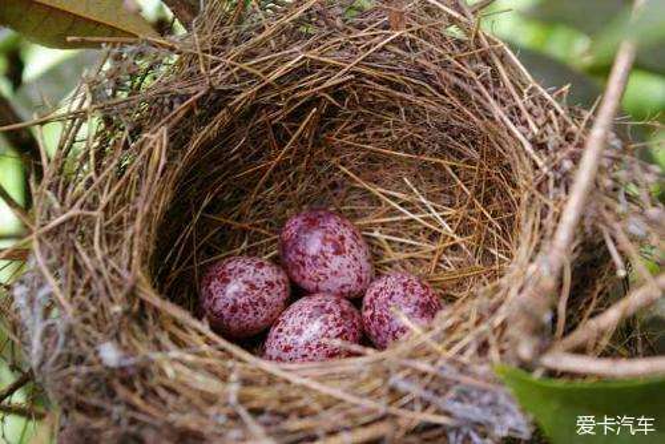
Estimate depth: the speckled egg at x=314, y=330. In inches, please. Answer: 11.4in
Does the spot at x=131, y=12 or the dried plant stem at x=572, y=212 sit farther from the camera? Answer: The spot at x=131, y=12
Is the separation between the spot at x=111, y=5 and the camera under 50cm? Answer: Yes
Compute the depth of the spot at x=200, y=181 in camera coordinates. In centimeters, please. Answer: 30.6cm
